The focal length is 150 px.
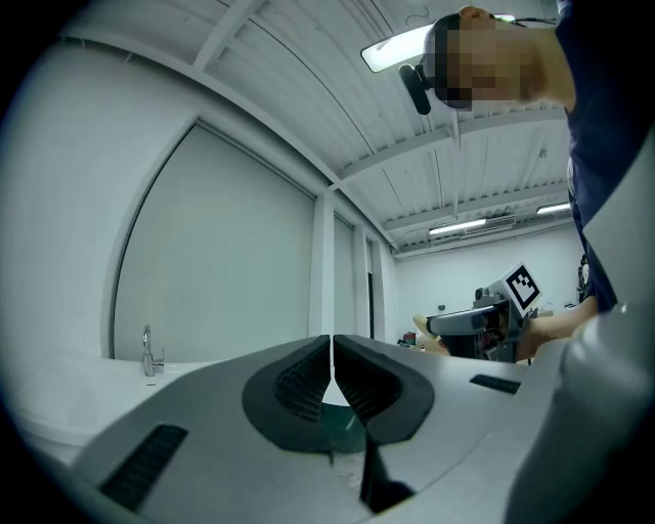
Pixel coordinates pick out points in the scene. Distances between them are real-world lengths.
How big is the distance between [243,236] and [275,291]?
0.525 metres

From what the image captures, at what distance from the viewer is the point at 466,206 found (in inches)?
85.45

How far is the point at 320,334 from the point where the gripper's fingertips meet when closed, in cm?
145.8

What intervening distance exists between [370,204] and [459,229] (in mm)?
2431

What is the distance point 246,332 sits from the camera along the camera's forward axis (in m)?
0.994

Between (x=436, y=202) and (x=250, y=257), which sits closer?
(x=250, y=257)

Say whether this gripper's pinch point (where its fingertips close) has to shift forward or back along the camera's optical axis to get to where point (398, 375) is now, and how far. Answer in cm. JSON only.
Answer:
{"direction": "back", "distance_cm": 5.4}

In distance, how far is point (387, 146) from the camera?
1.496 metres

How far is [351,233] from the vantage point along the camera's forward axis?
2640 millimetres

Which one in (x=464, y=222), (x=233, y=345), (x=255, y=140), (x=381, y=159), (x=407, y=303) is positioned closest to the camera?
(x=233, y=345)

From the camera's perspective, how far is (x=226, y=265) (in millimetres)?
969

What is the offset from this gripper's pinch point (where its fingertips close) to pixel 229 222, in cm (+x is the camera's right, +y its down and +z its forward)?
(-75.2, -34.6, 91.5)

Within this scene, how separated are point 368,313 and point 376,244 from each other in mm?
1621

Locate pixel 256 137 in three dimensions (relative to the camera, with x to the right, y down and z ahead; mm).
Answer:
(-647, -1107, 1082)

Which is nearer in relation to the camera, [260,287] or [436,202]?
[260,287]

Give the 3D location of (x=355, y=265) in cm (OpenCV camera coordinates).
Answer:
(43.4, 6.8, 247.6)

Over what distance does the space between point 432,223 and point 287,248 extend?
292.7cm

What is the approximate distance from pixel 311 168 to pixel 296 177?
25.1 centimetres

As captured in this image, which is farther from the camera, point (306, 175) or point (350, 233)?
point (350, 233)

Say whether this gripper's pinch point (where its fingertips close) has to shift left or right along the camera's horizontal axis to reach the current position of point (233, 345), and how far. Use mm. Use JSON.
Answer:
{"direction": "left", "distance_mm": 668}

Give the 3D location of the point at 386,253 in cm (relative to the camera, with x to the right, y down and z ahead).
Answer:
(138.5, -19.7, 358.8)

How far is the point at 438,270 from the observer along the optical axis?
3572 millimetres

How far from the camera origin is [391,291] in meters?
3.487

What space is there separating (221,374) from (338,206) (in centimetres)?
227.3

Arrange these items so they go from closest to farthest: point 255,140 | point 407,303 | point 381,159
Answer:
point 255,140 → point 381,159 → point 407,303

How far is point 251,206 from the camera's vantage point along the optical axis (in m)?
1.192

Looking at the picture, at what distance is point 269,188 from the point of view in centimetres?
137.5
